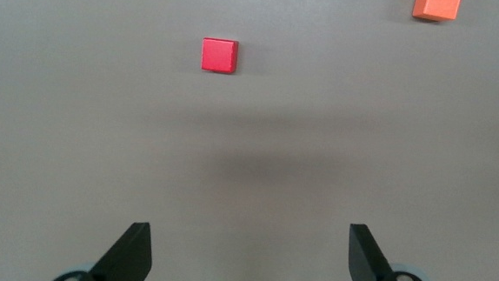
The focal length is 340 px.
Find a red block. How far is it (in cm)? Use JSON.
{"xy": [220, 52], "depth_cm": 51.3}
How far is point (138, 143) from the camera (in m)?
0.596
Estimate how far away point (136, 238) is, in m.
0.138
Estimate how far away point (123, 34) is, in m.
0.558
